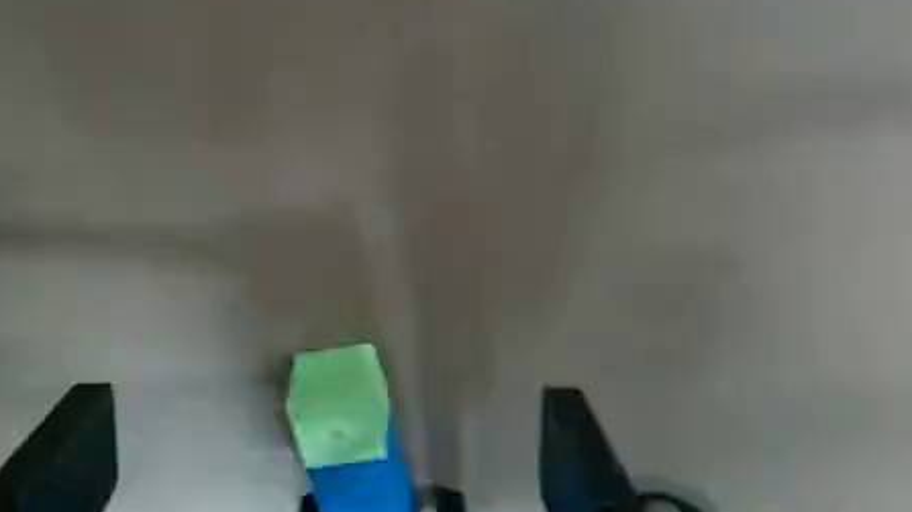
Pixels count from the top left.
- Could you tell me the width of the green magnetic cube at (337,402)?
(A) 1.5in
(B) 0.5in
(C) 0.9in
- (C) 0.9in
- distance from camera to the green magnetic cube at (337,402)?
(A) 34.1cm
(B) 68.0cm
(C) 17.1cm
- (C) 17.1cm
